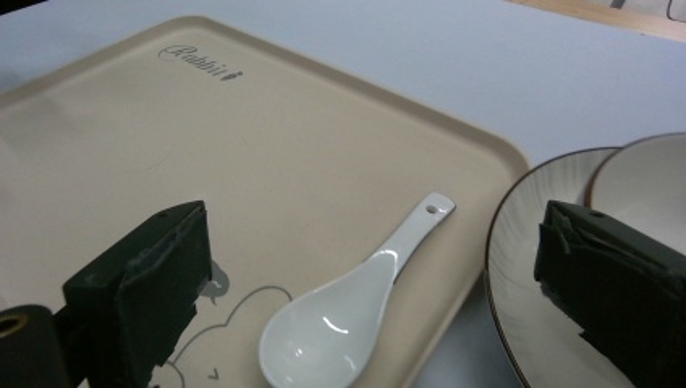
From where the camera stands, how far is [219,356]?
16.2 centimetres

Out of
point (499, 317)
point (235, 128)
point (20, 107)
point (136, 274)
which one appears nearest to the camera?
point (136, 274)

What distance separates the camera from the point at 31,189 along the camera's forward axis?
0.233 meters

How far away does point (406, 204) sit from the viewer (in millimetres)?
213

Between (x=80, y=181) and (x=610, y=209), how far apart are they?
12.16 inches

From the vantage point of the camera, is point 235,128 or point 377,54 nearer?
point 235,128

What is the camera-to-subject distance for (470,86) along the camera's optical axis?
29.0 cm

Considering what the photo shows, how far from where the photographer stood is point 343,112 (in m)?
0.269

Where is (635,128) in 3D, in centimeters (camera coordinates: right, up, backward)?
(21.0, 4.7, -25.1)

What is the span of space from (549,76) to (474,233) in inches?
7.24

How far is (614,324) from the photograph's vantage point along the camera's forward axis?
69 millimetres

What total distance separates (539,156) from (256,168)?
0.192 m

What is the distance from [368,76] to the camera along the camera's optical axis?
11.99 inches

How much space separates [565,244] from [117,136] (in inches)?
11.54

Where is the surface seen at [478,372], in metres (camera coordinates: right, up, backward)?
(0.060, -0.079, -0.153)

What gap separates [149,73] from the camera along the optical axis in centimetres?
31.9

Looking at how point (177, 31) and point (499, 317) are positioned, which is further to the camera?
point (177, 31)

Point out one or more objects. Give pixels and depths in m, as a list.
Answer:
- tray (243, 162): 0.241 m
- spoon (348, 316): 0.169 m
- plate (525, 259): 0.175 m
